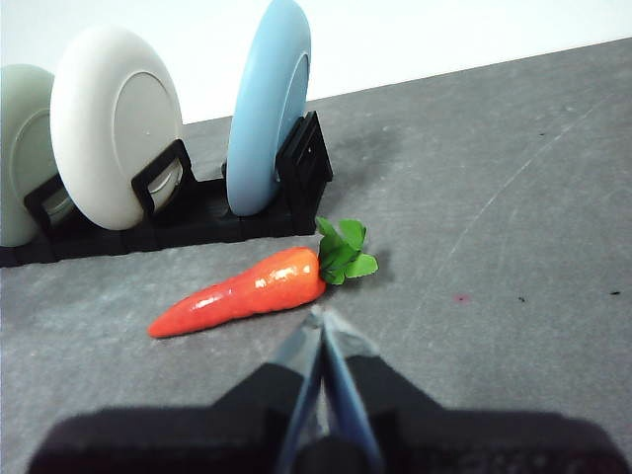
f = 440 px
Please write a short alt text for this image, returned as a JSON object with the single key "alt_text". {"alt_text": "An orange-red carrot with green leaves on a grey surface, in front of a black rack of plates, seen from above a gripper."}
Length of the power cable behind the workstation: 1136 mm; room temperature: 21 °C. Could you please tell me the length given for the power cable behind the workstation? 1136 mm
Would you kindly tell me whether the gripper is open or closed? It looks closed.
Identify whichever of pixel 567,252 and pixel 283,178 lies farther from the camera. Reply in plain English. Of the two, pixel 567,252 and pixel 283,178, the farther is pixel 283,178.
I'd like the distance from the camera to the carrot at pixel 242,292. [cm] Reply in plain English. The carrot at pixel 242,292 has a depth from the camera of 32.1 cm.
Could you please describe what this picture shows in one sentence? A robot gripper points toward a shiny toy-like carrot with green leaves on a dark grey surface, with a black rack holding green, white and blue plates behind it.
